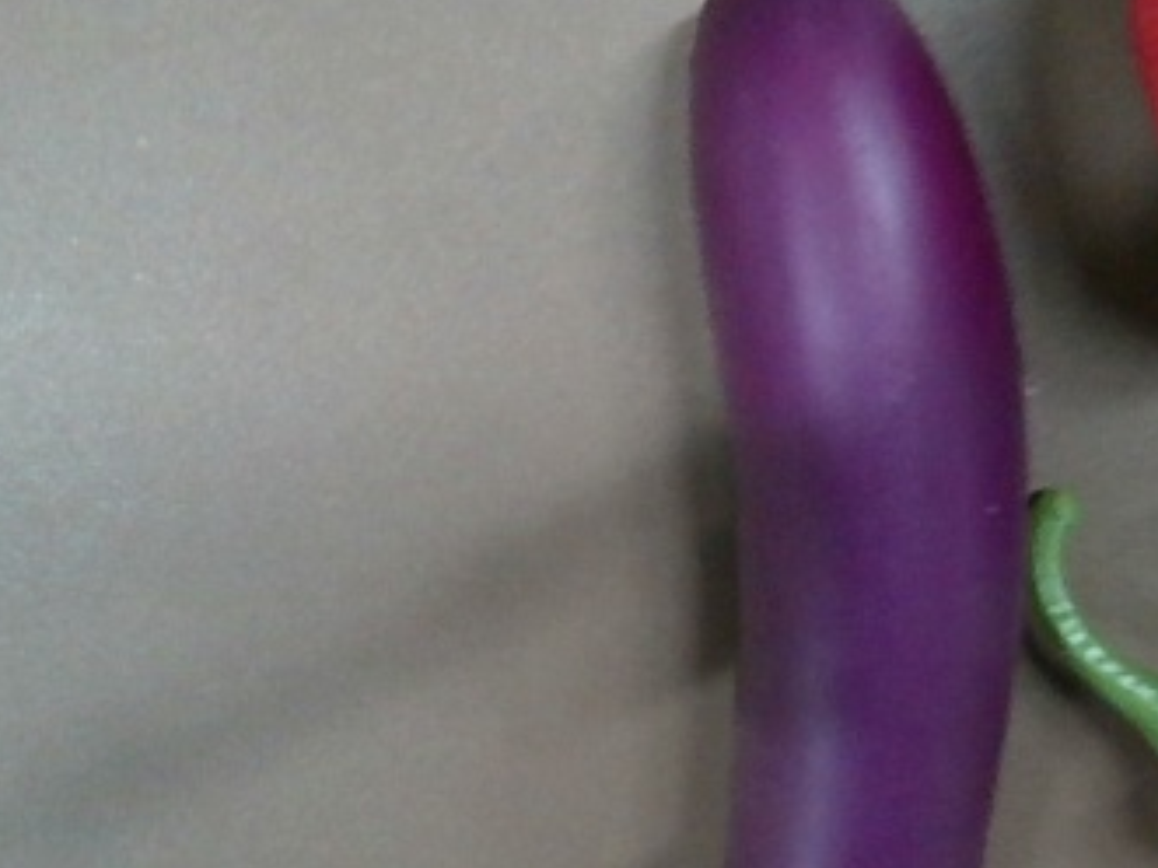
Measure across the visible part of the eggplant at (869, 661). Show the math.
Actual size: about 3.7 cm
Edge pixels: (739, 659), (1012, 664)
Apparent size = sqrt((1012 - 739)^2 + (664 - 659)^2) = 273 px
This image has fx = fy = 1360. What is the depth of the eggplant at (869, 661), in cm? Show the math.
Depth = focal length * actual size / apparent size = 1360 * 3.7 / 273 = 18.4 cm
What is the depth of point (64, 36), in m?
0.19
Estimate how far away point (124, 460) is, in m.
0.21
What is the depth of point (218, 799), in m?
0.23
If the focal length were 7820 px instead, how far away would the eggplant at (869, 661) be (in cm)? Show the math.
Depth = focal length * actual size / apparent size = 7820 * 3.7 / 273 = 106.0 cm
